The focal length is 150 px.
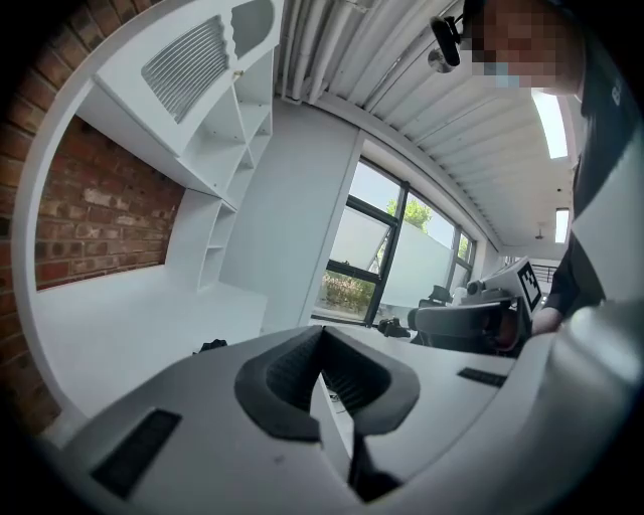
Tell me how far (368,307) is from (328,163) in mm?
1849

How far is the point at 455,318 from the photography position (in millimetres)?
111

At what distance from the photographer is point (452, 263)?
8.232ft

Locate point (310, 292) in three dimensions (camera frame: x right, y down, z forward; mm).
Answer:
(-122, 353, 1407)

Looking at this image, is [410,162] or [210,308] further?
[410,162]

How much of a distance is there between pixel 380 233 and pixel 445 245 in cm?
158.6

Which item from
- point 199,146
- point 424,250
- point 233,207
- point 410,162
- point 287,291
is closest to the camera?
point 199,146

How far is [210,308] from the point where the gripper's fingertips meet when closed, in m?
0.714

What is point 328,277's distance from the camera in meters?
1.778

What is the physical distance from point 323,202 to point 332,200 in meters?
0.096

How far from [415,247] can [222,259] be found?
2.448 m

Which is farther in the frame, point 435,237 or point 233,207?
point 435,237

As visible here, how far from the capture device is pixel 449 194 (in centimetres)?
193.4

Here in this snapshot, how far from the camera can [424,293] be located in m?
2.298

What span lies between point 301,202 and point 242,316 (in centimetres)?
105.1

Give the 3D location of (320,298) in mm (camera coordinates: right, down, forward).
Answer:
(-33, 518, 1771)

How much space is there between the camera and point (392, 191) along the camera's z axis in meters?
1.983

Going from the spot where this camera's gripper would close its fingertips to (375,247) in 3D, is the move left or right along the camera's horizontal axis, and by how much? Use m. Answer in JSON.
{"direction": "right", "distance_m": 0.706}

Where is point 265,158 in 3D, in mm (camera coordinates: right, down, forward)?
(-530, -885, 1194)

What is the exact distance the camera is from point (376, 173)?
6.201 ft

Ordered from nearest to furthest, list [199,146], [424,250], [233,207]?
[199,146]
[233,207]
[424,250]

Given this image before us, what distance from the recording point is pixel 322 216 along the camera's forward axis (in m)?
1.397

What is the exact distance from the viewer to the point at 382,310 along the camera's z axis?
204.9 centimetres

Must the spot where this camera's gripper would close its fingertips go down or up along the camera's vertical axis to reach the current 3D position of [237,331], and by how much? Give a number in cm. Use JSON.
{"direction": "down", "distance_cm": 24.8}

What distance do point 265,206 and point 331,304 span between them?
133.6 cm

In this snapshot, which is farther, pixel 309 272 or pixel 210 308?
pixel 309 272

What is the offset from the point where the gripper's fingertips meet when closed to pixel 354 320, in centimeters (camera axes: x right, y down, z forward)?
(41.4, 82.5, 180.4)
